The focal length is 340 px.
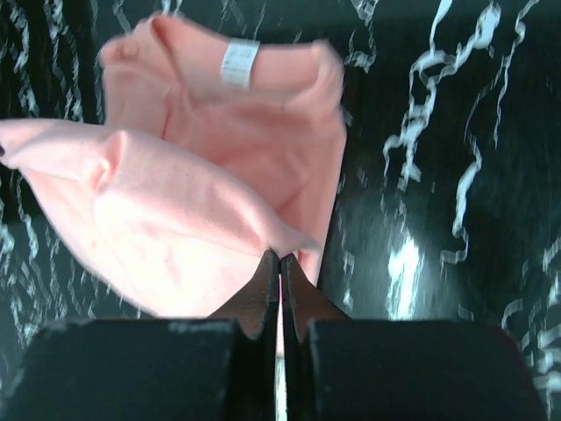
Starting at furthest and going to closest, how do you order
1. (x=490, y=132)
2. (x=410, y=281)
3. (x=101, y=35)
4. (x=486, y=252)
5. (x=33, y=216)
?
(x=33, y=216)
(x=101, y=35)
(x=410, y=281)
(x=486, y=252)
(x=490, y=132)

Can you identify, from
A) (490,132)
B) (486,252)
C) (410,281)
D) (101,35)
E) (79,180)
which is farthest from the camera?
(101,35)

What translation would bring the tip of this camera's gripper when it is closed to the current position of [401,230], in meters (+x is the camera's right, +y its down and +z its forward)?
(0.089, -0.008, 0.103)

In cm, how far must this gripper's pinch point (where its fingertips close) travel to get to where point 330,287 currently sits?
15.0

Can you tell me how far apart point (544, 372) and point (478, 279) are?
0.271 ft

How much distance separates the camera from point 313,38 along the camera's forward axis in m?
0.238

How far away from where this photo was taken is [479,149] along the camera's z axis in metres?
0.220

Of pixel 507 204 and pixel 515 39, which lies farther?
pixel 507 204

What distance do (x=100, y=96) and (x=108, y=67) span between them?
0.042m

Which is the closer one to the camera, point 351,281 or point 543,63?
point 543,63

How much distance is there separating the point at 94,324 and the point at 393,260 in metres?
0.250

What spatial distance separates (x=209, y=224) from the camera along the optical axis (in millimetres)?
159

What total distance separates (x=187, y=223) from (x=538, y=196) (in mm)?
214

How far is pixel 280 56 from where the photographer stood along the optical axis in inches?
9.45

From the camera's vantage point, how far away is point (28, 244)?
0.427 metres

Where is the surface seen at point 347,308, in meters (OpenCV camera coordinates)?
(0.053, 0.079, 0.287)

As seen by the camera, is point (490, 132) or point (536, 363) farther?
point (536, 363)

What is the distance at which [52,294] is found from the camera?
0.438 m

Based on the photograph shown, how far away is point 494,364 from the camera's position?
0.103ft

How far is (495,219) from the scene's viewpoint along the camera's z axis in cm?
22.8

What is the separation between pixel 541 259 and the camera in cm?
22.4

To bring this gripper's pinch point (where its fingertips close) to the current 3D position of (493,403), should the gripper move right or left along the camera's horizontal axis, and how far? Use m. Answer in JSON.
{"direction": "right", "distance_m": 0.020}

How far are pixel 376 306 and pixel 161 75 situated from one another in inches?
10.03

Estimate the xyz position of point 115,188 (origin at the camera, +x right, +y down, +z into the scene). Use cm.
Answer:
(-8.7, -1.3, 17.6)

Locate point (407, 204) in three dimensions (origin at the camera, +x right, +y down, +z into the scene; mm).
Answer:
(88, -7, 246)

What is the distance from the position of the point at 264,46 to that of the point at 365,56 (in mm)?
75

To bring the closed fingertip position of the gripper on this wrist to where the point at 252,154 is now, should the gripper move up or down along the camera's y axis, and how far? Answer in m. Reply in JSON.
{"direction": "up", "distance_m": 0.064}
